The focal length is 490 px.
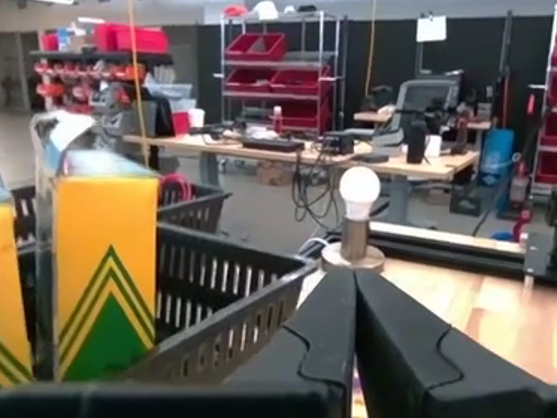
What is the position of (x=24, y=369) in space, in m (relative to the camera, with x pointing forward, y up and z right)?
(0.117, -0.038, -0.059)

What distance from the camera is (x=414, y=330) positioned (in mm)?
72

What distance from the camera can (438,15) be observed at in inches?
176.16

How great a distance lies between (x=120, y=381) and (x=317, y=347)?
7.2cm

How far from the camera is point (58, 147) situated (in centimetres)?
13.0

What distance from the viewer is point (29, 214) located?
0.319 metres

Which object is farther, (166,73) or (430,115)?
(166,73)

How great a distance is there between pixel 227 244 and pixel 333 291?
13.3 cm

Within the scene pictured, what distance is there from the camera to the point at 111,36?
2789 mm

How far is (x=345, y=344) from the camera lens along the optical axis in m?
0.070

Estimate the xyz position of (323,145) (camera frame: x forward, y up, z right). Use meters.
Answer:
(2.229, 0.293, 0.210)

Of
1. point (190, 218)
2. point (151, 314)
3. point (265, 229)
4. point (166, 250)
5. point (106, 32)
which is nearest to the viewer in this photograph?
point (151, 314)

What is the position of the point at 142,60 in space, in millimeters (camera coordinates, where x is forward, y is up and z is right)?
(2768, 836, -759)

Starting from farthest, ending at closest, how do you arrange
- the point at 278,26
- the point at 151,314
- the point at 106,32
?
the point at 278,26 > the point at 106,32 > the point at 151,314

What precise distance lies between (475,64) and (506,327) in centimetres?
417.0

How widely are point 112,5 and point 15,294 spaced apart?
18.544ft

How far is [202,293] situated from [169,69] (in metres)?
3.009

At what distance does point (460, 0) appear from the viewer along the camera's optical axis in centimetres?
439.5

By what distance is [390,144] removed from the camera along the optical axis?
2.214m

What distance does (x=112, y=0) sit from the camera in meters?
5.072

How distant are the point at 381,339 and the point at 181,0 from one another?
18.835 feet

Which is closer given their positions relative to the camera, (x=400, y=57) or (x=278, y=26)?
(x=400, y=57)
